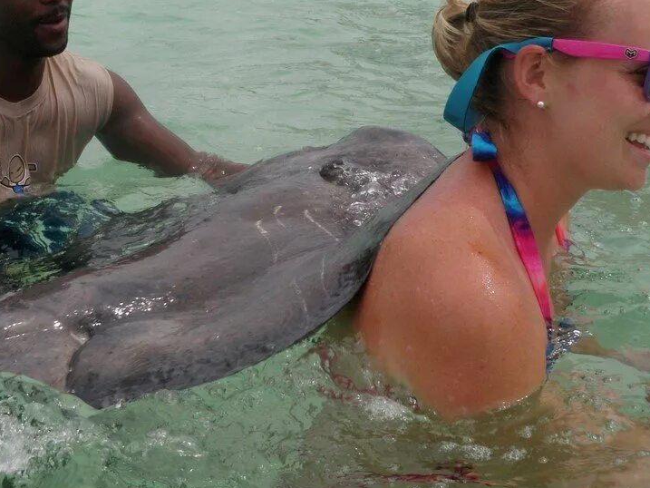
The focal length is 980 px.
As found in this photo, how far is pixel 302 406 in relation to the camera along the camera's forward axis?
266 centimetres

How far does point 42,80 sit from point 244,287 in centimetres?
167

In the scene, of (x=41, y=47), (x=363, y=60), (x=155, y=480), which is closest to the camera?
(x=155, y=480)

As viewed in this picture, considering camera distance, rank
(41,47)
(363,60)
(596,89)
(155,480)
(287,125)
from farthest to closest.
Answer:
(363,60) > (287,125) > (41,47) > (155,480) > (596,89)

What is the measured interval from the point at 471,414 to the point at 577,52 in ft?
2.64

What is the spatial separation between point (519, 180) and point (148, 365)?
0.98 metres

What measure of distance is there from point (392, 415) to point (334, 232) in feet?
2.55

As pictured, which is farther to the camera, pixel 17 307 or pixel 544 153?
pixel 17 307

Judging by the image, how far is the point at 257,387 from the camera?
2.70 metres

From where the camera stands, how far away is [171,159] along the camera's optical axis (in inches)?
173

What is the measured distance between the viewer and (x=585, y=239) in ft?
13.4

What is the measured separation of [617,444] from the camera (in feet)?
8.09

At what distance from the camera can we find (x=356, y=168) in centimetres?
333

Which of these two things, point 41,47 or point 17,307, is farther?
point 41,47

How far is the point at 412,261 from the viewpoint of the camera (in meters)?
2.12

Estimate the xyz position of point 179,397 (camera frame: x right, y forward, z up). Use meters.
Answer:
(-0.37, 2.49, -0.39)

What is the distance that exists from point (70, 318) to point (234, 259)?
1.68ft

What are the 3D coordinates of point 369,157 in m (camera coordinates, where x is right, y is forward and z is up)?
(0.15, 3.41, 0.30)

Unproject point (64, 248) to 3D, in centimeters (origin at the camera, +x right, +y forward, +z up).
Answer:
(-93, 348, -2)

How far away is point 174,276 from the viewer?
281cm

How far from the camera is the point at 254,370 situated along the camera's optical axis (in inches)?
104

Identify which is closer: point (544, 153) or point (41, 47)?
point (544, 153)

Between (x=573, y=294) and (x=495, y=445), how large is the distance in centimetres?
122
